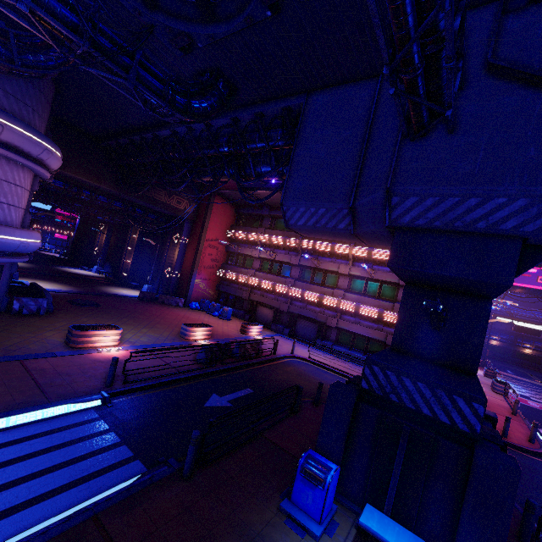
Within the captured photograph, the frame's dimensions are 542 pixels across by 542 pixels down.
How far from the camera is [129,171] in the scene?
73.6 feet

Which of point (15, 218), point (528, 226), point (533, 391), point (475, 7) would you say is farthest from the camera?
point (533, 391)

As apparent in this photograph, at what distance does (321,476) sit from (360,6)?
11796 mm

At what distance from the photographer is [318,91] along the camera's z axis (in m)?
10.5

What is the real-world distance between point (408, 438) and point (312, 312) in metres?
18.4

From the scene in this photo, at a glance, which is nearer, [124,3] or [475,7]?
[475,7]

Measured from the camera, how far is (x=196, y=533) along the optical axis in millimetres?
5324

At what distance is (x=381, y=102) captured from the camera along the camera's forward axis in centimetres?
870

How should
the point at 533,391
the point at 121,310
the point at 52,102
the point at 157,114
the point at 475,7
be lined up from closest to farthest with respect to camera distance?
the point at 475,7 → the point at 157,114 → the point at 52,102 → the point at 121,310 → the point at 533,391

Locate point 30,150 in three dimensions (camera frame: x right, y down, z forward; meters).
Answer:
(-11.05, -5.55, 12.47)

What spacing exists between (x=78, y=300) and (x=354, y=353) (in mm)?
22054

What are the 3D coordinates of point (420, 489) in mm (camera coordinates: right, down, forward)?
(3365, 4929, 6102)

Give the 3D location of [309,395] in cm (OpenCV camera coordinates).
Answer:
(195, 633, 1373)

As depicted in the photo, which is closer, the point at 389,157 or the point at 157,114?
the point at 389,157

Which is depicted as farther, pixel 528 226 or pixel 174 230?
pixel 174 230

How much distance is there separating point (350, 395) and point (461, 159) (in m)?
6.37

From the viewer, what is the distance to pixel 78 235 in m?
47.0

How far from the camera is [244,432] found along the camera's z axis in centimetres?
840

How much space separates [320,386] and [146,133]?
1823 cm

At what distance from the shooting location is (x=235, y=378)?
537 inches

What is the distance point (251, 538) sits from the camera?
18.0ft

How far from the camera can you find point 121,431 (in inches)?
313

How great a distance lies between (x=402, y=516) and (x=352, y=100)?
12.2 m
